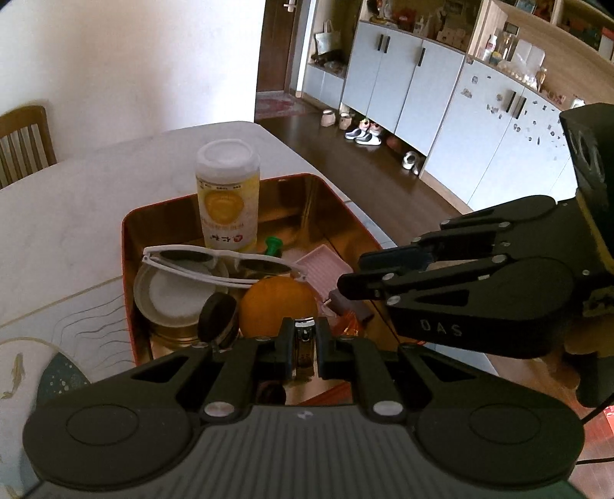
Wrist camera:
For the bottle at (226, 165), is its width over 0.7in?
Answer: yep
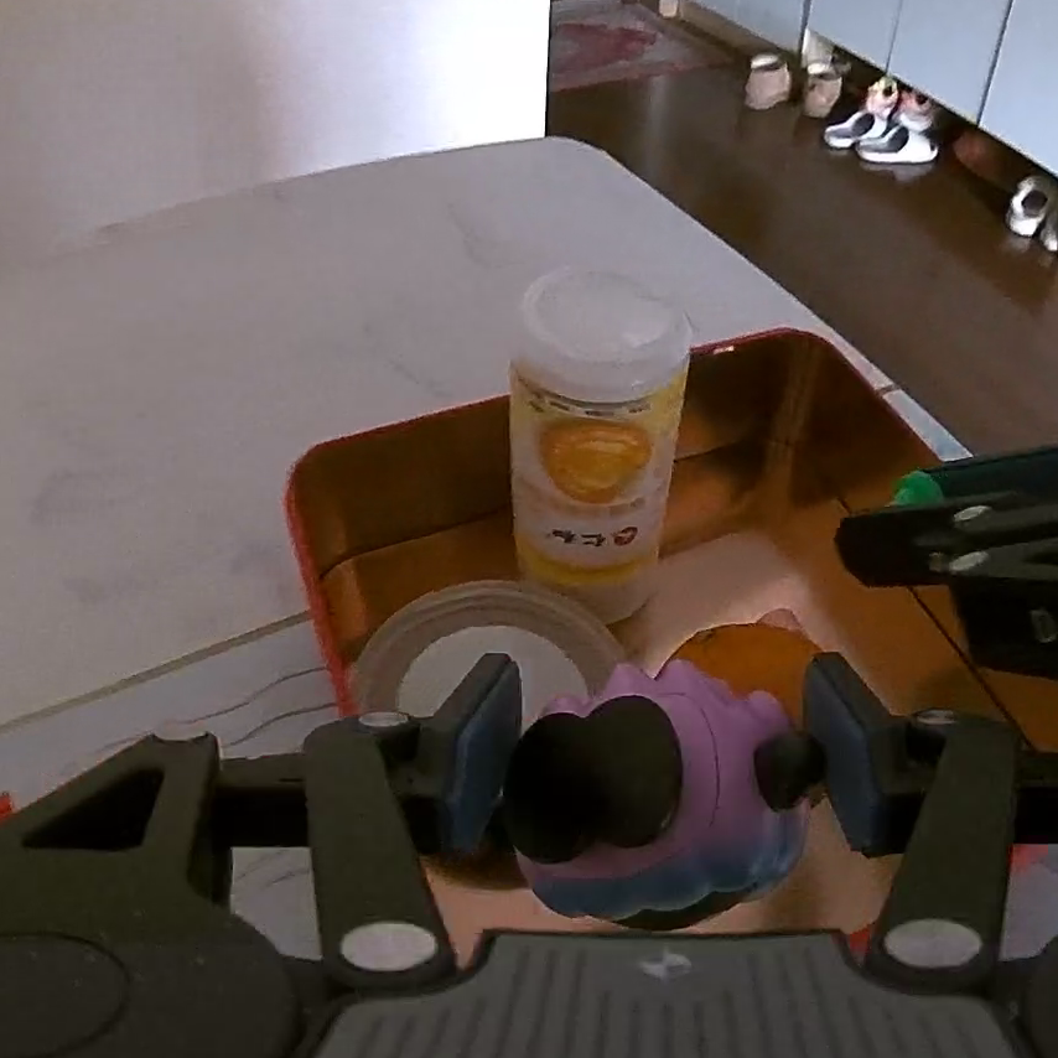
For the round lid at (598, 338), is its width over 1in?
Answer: yep
